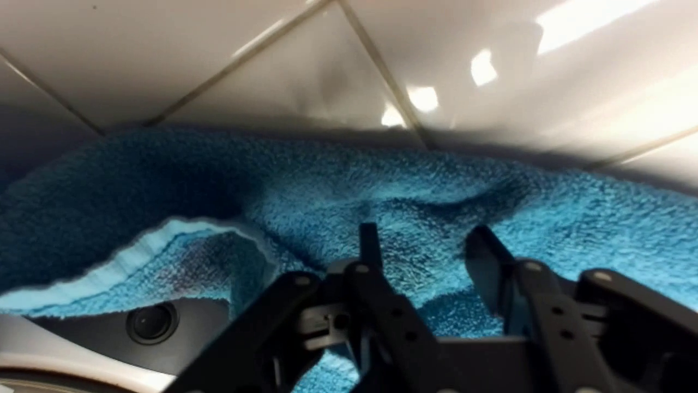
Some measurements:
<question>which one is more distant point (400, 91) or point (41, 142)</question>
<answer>point (41, 142)</answer>
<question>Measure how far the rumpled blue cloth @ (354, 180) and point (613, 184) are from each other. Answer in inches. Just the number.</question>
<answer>4.0</answer>
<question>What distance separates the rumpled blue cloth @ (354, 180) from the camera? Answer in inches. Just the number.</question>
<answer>6.2</answer>
